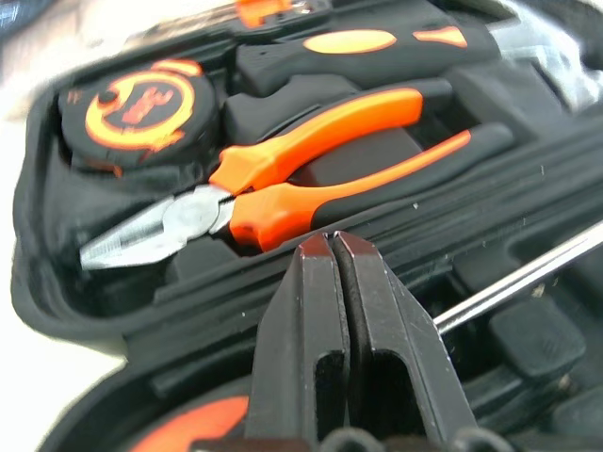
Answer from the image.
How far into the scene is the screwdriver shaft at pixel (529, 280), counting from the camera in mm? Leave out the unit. 96
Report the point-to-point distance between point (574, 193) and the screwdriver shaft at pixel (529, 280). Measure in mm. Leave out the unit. 34
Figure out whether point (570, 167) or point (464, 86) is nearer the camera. point (570, 167)
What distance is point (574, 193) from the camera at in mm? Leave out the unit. 107
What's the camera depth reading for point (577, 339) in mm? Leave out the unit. 87
